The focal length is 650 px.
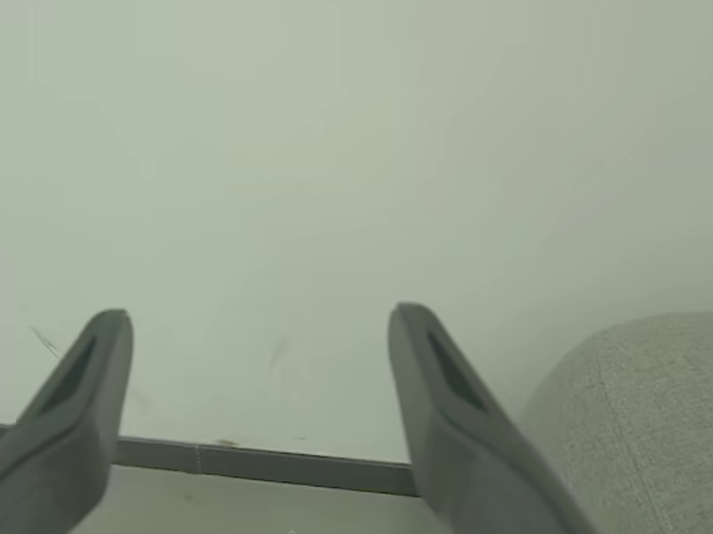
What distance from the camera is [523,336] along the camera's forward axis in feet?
1.917

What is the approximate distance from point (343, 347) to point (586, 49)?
0.991 ft

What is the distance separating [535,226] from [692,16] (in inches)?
6.47

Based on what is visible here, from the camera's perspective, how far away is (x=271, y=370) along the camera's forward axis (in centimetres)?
62.8

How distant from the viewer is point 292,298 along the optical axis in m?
0.584

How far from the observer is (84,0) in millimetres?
468

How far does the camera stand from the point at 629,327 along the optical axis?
42.9 cm

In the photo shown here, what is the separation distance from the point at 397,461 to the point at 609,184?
13.05 inches

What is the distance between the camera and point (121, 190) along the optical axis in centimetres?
54.3

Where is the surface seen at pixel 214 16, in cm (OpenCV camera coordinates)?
(-10.1, -18.1, 47.0)

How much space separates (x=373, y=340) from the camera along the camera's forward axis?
59.7 centimetres

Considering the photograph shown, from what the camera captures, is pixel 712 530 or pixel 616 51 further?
pixel 616 51

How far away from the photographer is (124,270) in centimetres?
58.4

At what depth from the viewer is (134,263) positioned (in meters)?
0.578

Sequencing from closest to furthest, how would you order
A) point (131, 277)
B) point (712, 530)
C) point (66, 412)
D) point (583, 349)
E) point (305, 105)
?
point (66, 412) < point (712, 530) < point (583, 349) < point (305, 105) < point (131, 277)

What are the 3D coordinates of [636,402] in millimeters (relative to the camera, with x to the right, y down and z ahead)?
(142, 71, 363)

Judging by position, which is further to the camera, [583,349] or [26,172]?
[26,172]

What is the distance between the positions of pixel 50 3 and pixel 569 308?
1.554ft

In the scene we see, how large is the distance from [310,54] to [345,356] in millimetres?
272

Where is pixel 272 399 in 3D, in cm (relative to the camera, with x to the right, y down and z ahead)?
(-8.2, 13.4, 64.8)

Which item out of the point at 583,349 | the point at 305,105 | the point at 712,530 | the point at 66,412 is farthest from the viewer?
the point at 305,105
